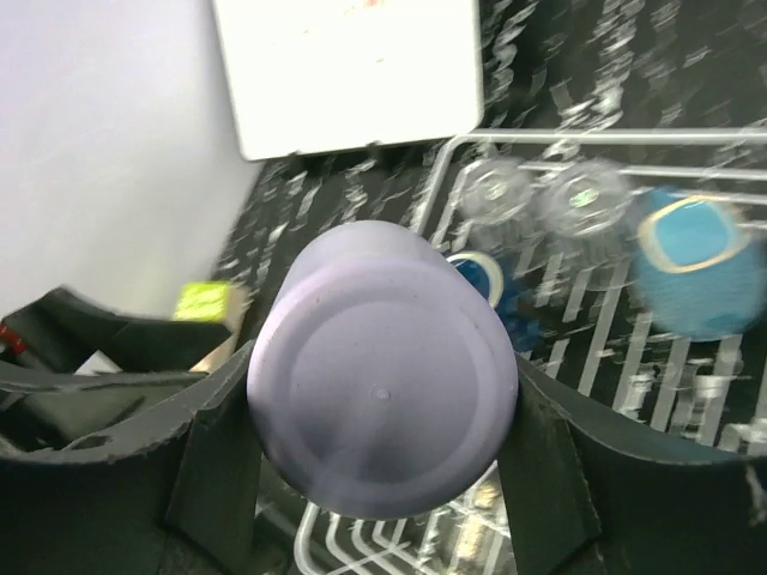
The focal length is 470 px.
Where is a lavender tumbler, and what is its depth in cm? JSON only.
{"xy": [381, 376], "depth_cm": 10.1}
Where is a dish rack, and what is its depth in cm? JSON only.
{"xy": [701, 392], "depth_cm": 36.9}
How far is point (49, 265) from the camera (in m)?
0.616
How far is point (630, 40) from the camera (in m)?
0.505
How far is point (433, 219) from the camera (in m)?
0.564
